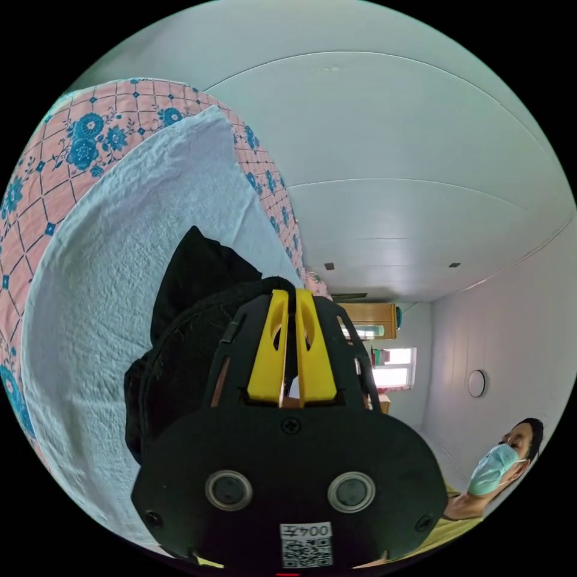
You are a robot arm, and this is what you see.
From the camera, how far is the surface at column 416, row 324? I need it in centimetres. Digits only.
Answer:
328.2
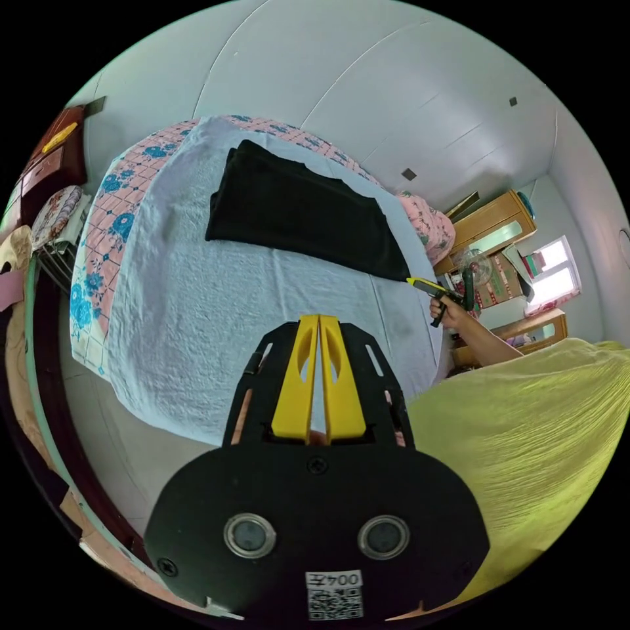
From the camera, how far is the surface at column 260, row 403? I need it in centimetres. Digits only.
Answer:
6.8
